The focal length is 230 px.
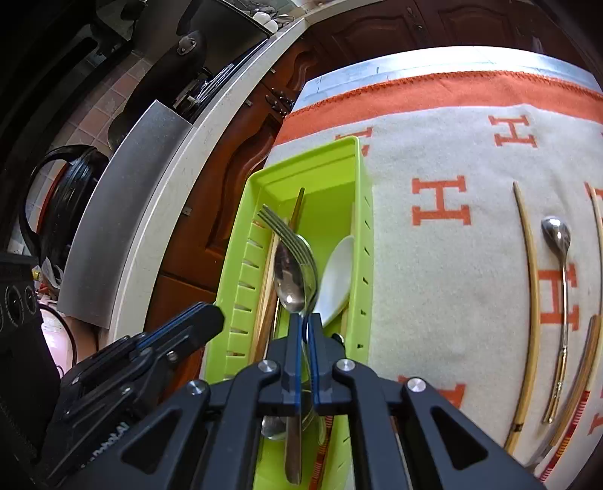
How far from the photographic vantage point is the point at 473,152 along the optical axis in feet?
0.447

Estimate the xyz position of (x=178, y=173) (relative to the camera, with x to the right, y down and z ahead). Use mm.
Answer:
(-161, -112, 253)

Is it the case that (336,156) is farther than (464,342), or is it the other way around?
(336,156)

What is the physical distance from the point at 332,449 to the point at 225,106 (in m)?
0.420

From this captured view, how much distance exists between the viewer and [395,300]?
142 millimetres

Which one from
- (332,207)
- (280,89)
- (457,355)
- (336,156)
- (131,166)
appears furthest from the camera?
(280,89)

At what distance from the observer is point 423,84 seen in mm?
188

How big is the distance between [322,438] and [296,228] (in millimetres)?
178

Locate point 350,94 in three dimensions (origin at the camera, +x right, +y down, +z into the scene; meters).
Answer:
(0.067, -0.227, 0.253)

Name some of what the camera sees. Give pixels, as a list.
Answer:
- fork handle (306, 309)

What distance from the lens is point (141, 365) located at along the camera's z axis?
74 mm

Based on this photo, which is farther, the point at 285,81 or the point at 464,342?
the point at 285,81

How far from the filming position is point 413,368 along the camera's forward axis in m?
0.119

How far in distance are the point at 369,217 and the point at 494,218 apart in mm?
95

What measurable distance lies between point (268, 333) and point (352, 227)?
108 mm

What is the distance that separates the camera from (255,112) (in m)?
0.360

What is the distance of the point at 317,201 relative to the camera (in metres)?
0.210

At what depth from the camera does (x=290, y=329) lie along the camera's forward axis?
0.101 meters
